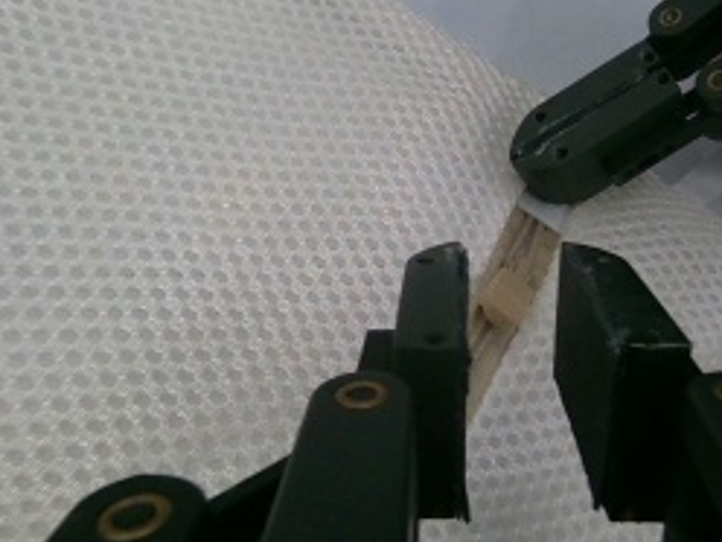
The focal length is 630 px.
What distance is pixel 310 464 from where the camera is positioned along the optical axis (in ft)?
0.205

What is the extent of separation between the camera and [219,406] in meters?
0.126

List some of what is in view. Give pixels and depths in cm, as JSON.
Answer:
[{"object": "bag", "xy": [123, 202], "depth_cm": 13.8}, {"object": "zipper slider", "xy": [505, 292], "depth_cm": 14.0}]

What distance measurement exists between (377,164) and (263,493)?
100 mm

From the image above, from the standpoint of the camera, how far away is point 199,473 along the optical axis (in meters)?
0.121

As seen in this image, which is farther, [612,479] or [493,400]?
[493,400]

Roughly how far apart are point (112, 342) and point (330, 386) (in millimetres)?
68

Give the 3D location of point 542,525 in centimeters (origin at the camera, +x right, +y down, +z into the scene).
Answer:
(3.9, 5.4, 12.9)

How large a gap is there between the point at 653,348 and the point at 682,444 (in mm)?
12

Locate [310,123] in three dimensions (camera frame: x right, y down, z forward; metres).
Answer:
(-0.012, -0.035, 0.156)

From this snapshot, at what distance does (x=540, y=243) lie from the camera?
0.501 feet

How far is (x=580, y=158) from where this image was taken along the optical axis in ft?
0.466

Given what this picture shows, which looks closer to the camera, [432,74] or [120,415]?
[120,415]

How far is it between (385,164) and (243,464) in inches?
3.00

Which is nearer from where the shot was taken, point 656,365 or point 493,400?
point 656,365

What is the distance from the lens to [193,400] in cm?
12.5

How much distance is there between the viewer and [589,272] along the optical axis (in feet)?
0.291

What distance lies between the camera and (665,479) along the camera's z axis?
7.5 cm
